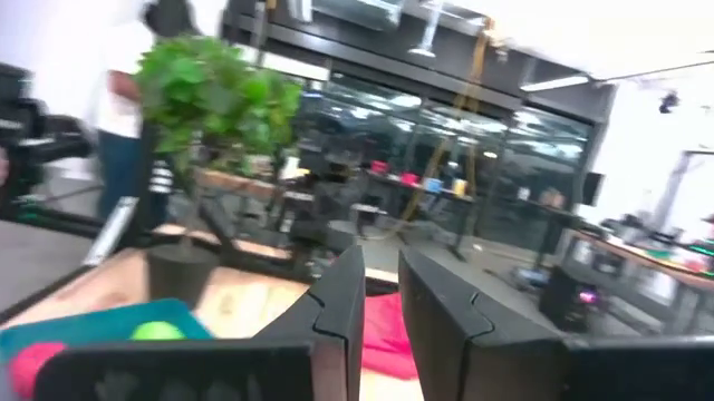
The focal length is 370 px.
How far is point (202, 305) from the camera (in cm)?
62.0
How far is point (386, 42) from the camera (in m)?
4.367
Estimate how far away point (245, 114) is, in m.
0.472
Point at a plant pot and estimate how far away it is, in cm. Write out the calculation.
Position in the image: (180, 272)
Opposite edges: (149, 266), (206, 280)
Size in the image = √((206 - 149)² + (280 - 266)²) = 59 px
Actual size ≈ 8.5 cm
Depth = focal length · actual size / size in the image = 370 · 8.5 / 59 = 53.3 cm
